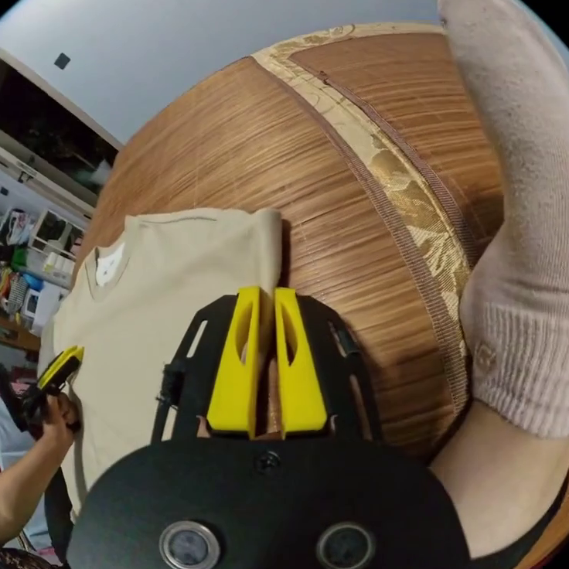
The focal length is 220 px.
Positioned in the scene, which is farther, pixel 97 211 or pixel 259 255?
pixel 97 211

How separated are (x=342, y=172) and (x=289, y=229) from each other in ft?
0.279

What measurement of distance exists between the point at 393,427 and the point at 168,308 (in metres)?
0.239

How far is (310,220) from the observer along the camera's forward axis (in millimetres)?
200

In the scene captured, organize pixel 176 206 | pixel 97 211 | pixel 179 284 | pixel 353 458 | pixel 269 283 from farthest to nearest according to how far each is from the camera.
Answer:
pixel 97 211, pixel 176 206, pixel 179 284, pixel 269 283, pixel 353 458

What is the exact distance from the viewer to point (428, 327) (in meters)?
0.132

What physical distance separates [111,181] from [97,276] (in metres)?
0.564

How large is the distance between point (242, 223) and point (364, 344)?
143 millimetres

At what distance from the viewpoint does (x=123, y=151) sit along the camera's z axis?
759 mm

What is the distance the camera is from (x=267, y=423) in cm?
15.2

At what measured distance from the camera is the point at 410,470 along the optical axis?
0.038 m

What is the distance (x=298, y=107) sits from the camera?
28.8 centimetres

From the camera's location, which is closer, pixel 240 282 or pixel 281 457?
pixel 281 457

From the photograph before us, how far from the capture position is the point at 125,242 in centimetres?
32.1

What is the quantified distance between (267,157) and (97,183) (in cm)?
321.8

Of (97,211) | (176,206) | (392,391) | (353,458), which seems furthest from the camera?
(97,211)

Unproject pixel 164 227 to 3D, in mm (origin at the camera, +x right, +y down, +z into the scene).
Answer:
(-180, -88, 290)

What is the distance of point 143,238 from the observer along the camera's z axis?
304mm

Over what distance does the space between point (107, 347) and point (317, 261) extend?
335 millimetres

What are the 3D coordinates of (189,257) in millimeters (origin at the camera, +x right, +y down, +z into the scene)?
(-103, -31, 218)

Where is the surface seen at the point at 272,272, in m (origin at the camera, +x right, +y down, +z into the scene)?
(-0.010, -0.010, 0.170)

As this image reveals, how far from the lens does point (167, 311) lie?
8.52 inches

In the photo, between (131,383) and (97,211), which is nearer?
(131,383)
